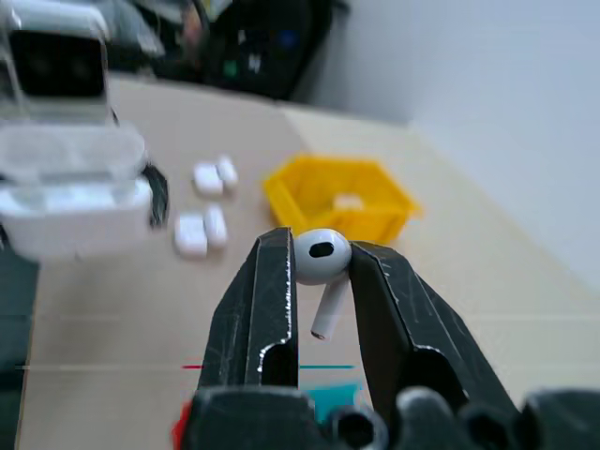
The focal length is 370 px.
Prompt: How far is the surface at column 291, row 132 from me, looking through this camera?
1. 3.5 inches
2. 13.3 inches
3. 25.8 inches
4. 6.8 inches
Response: 3.

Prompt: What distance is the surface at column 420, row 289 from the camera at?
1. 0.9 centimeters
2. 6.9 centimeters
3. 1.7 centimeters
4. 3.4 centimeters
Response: 2.

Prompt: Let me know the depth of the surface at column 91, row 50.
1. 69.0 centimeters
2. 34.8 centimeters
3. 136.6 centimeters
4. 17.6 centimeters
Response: 4.

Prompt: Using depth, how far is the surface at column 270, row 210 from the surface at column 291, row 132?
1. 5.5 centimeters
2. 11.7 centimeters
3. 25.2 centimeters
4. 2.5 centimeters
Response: 3.

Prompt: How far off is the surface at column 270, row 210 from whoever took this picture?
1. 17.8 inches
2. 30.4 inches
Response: 1.

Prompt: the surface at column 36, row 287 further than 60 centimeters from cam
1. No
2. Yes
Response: 1.

